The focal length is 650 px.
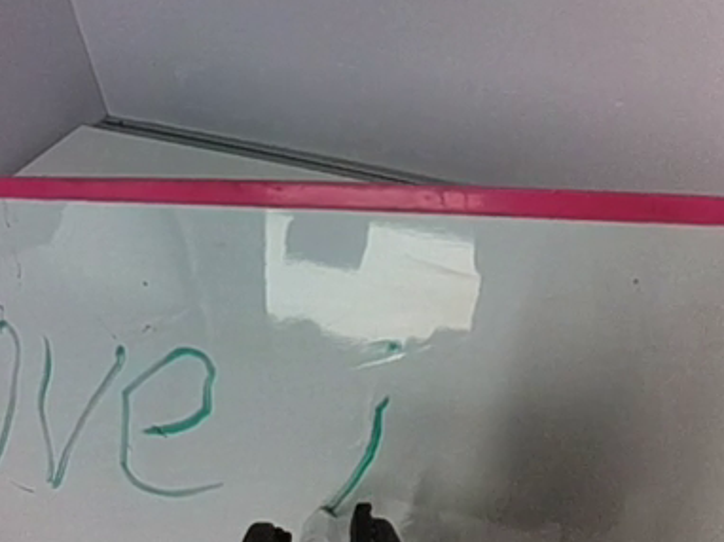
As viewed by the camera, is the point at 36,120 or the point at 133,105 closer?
the point at 36,120

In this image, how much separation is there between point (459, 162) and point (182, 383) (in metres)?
0.46

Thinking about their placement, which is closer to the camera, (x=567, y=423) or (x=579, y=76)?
(x=567, y=423)

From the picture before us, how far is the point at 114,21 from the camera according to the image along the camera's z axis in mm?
672

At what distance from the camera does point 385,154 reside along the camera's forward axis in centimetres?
60.9

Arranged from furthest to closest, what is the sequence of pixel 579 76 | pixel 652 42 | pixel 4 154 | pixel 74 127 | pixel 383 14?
1. pixel 74 127
2. pixel 4 154
3. pixel 383 14
4. pixel 579 76
5. pixel 652 42

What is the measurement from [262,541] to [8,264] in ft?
0.37

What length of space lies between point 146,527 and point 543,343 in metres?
0.11

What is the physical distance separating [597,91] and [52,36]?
1.989 ft

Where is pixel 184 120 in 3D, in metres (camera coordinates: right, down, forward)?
(-0.205, -0.174, 0.724)

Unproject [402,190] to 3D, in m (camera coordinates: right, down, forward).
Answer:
(0.008, -0.016, 0.126)

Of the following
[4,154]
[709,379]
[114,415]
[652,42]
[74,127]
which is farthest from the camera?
[74,127]

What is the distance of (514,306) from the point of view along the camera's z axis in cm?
12.6

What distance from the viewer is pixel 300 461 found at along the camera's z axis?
0.14m

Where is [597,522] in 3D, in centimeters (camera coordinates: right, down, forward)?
(5.0, 5.3, 12.6)

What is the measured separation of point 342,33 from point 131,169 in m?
0.27

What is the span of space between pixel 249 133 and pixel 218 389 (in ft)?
1.89

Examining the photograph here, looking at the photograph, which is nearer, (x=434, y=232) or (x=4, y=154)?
(x=434, y=232)

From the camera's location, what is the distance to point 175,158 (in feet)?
2.13

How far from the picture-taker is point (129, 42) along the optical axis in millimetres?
682

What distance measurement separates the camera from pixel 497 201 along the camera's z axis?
12.5 centimetres

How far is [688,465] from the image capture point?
0.394 ft

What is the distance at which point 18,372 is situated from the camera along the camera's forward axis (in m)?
0.16
